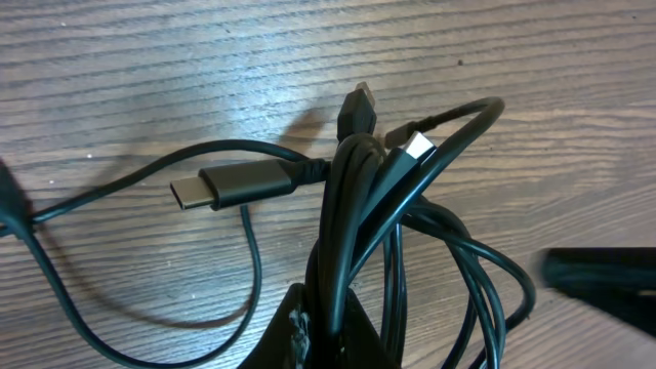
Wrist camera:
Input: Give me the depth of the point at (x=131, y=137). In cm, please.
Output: 16.1
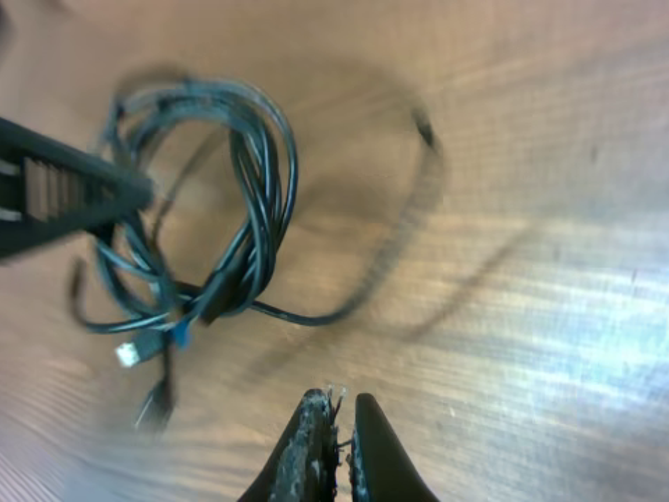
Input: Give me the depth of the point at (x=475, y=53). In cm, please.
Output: 30.4
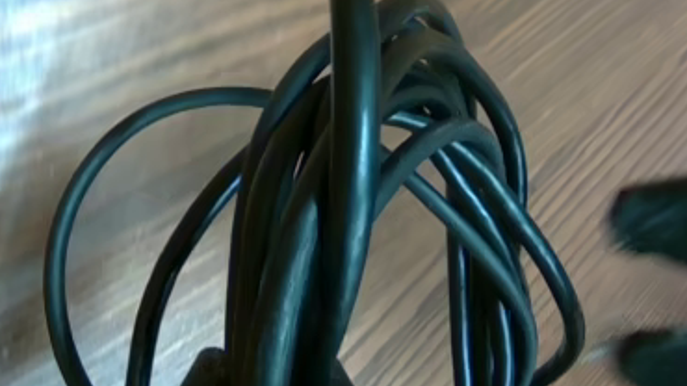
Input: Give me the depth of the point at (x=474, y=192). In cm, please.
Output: 13.1
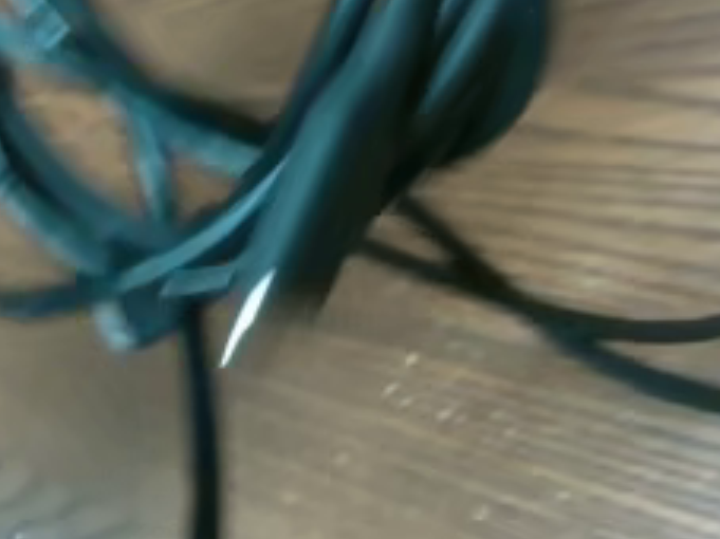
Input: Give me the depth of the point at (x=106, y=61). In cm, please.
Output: 14.1
